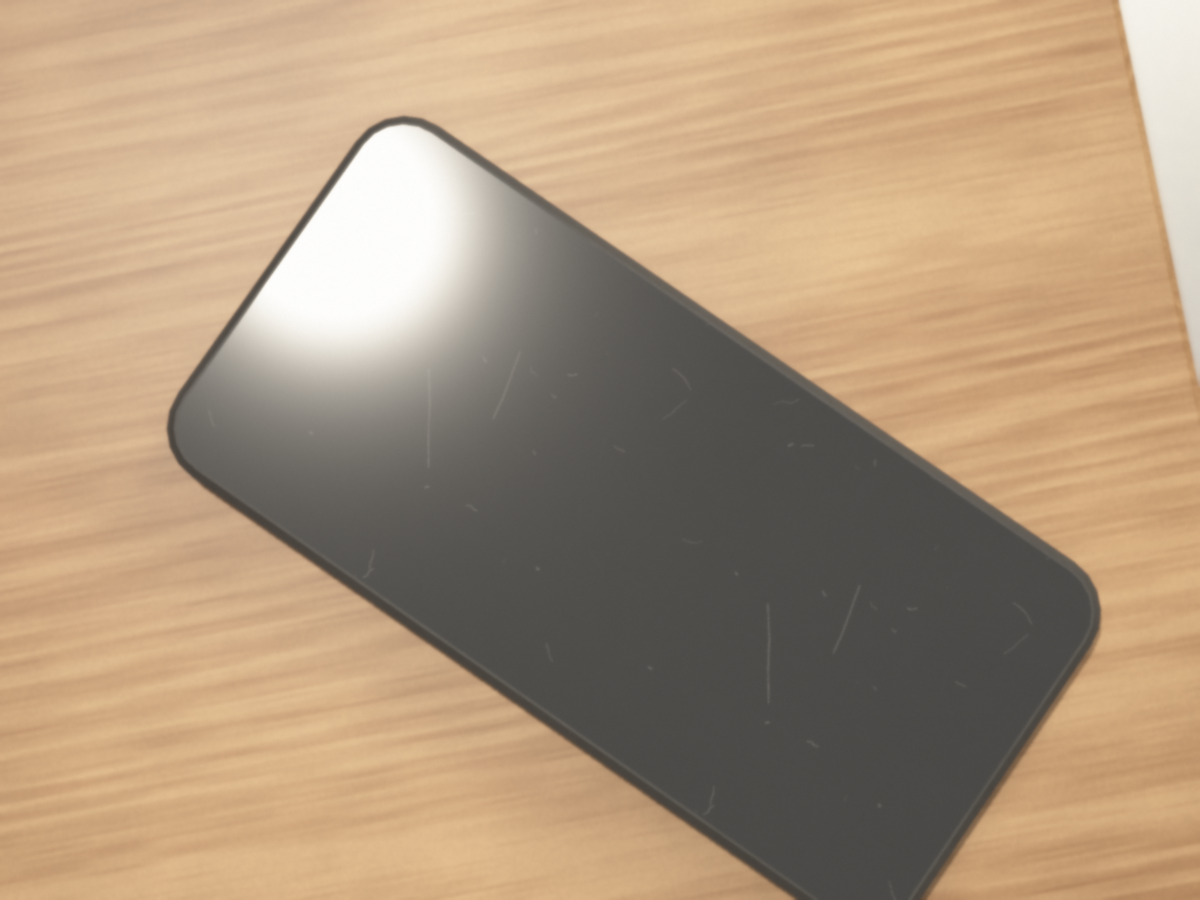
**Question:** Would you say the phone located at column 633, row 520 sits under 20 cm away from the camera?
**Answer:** no

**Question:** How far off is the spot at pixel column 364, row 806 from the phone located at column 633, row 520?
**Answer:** about 6.7 cm

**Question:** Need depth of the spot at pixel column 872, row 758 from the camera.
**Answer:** about 36.7 cm

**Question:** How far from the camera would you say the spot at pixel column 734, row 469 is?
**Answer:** about 37.0 cm

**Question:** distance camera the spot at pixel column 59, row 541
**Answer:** about 37.8 cm

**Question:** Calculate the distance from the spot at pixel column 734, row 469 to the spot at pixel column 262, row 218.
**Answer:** about 9.2 cm

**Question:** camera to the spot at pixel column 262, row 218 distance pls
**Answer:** about 38.2 cm

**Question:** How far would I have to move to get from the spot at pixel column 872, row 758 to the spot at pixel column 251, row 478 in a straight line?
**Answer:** about 11.3 cm

